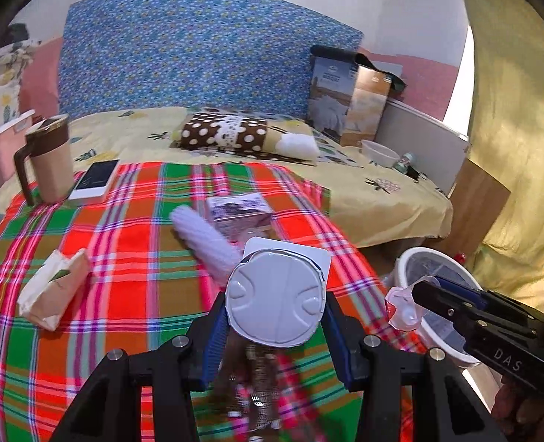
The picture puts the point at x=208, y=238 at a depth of 22.5 cm.
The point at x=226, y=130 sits 70.0 cm from the camera.
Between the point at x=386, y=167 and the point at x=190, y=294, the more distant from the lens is the point at x=386, y=167.
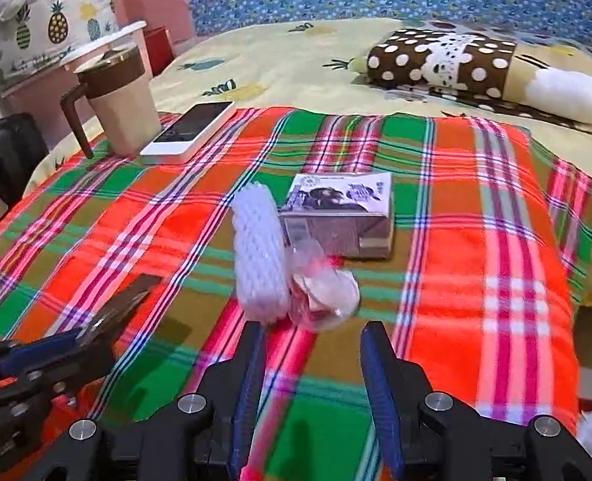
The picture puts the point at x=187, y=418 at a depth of 7.2 cm.
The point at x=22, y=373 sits 12.4 cm from the camera.
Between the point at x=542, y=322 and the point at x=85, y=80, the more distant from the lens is the point at x=85, y=80.
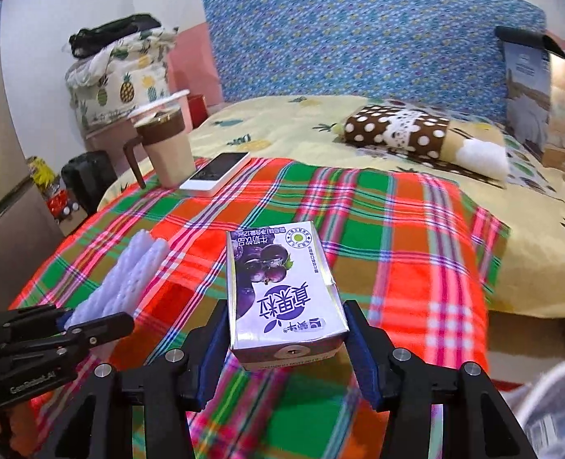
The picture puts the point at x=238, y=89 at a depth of 134.7 cm.
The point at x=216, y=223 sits 32.2 cm from the camera.
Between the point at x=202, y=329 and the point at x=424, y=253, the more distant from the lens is the point at x=424, y=253.
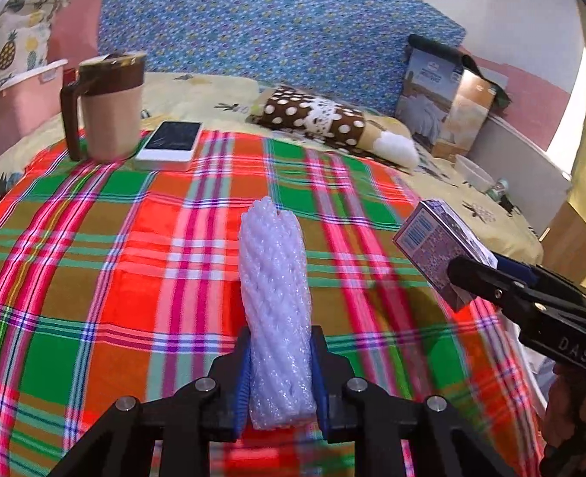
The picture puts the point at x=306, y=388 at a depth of 8.6 cm.
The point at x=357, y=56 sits 112.3 cm from the camera.
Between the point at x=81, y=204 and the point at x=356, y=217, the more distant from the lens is the point at x=356, y=217.
